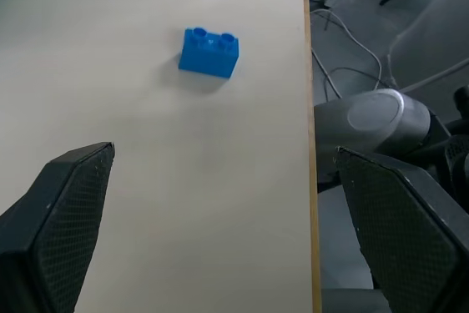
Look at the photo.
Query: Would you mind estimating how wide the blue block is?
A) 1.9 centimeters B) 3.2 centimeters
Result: B
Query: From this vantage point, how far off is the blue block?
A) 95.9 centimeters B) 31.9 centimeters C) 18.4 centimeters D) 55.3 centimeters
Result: C
